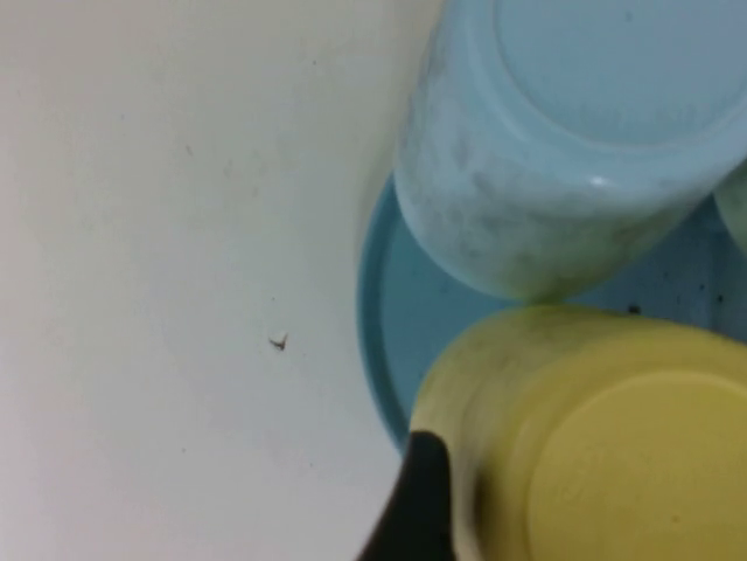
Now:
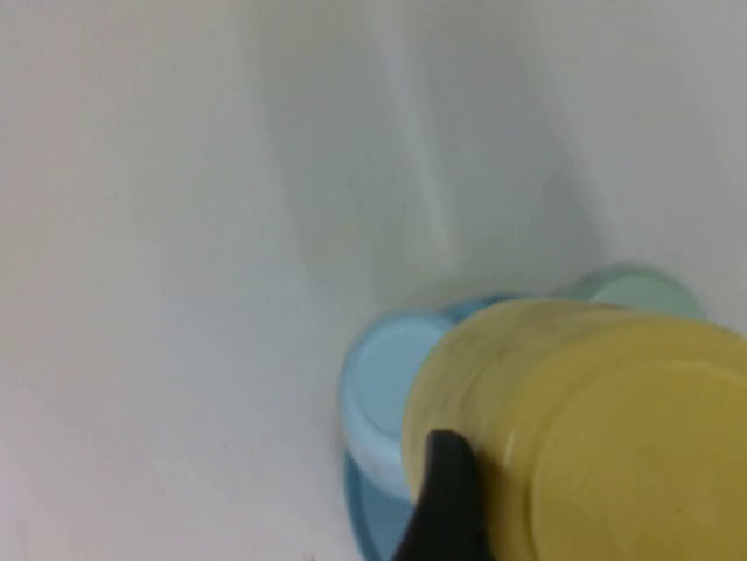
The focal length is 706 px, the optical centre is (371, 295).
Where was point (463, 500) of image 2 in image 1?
on the gripper
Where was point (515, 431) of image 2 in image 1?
moved
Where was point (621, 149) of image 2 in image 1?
out of view
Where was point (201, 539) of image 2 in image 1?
[116, 304]
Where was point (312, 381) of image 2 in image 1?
[337, 118]
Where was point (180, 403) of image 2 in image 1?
[127, 97]
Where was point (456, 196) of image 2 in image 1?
out of view
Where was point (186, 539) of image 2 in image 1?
[94, 298]
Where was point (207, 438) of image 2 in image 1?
[157, 161]
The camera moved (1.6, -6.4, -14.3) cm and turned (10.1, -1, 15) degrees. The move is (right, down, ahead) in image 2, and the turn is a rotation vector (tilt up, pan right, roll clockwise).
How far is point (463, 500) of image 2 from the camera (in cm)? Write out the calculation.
Same point in image 1: it moves with the camera, so can't triangulate
Estimated depth ≈ 9.2 cm
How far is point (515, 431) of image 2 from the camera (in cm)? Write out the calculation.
Same point in image 1: it moved, so can't triangulate
Estimated depth ≈ 11.3 cm
